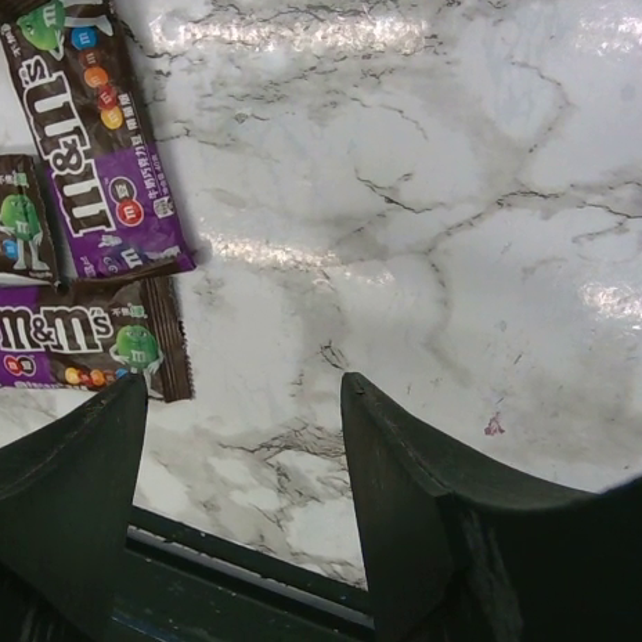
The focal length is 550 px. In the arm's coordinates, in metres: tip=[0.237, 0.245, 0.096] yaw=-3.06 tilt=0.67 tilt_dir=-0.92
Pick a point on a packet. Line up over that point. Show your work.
Packet: pixel (61, 35)
Where the gripper would land: (328, 303)
Error right in the picture: about -0.096 m
Error up in the picture: about 0.102 m
Picture right, in the arm's axes = (cos(yaw), sin(yaw)) = (cos(-3.06), sin(-3.06)) = (-0.997, -0.082)
Picture up, in the arm's axes = (-sin(yaw), cos(yaw)) = (0.082, -0.997)
Move = error right * picture right + error up * picture up = -0.096 * (-0.997, -0.082) + 0.102 * (0.082, -0.997) = (0.104, -0.094) m
Goal = tip + move = (0.237, 0.245) + (0.104, -0.094) = (0.341, 0.151) m
Length of the move = sqrt(0.104^2 + (-0.094)^2) = 0.140 m
Lined up before the move (within 0.02 m)? 0.140 >= 0.02, so no
